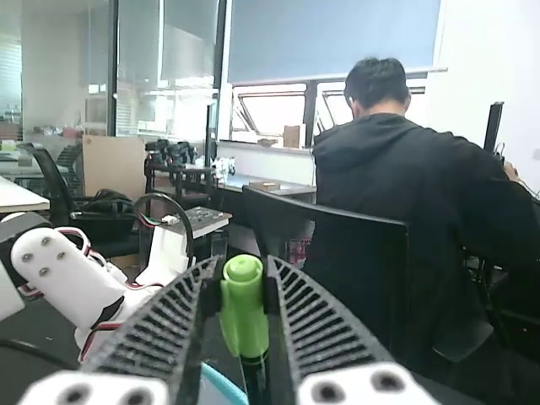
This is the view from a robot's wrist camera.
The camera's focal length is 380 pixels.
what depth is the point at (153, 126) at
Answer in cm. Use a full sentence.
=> The point at (153, 126) is at a depth of 318.2 cm.
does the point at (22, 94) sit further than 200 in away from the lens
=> No
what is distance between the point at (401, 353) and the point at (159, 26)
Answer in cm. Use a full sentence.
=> As the crow flies, the point at (401, 353) to the point at (159, 26) is 311.3 cm.
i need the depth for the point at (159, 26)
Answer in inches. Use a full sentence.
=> The z-distance from the camera to the point at (159, 26) is 122.7 in.
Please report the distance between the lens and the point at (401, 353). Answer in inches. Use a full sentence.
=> The point at (401, 353) lies at roughly 30.9 in from the camera.
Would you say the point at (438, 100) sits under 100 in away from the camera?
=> Yes
